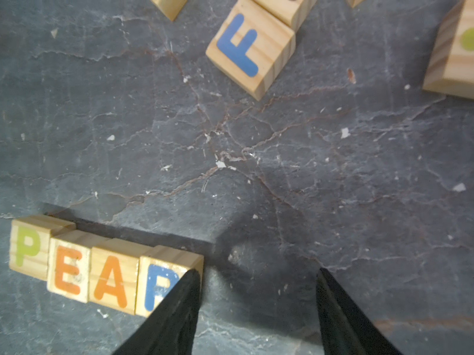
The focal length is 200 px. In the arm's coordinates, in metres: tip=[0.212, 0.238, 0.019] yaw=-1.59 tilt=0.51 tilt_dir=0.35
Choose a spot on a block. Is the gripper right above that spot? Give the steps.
Block: pixel (250, 49)
Spot straight below the gripper: (263, 274)
Gap right in the image ≈ -0.003 m
Gap up in the image ≈ 0.102 m
Image right, in the arm's axes = (cos(yaw), sin(yaw)) = (cos(-1.59), sin(-1.59)) = (-0.019, -1.000)
Image up, in the arm's axes = (-sin(yaw), cos(yaw)) = (1.000, -0.019)
Move = gap right × image right + gap up × image up = -0.003 × (-0.019, -1.000) + 0.102 × (1.000, -0.019) = (0.102, 0.001) m
New position = tip + move = (0.212, 0.238) + (0.102, 0.001) = (0.314, 0.239) m
Length of the move = √(0.102² + 0.001²) = 0.102 m
Lined up (within 0.02 m)? 0.102 ≥ 0.02, so no
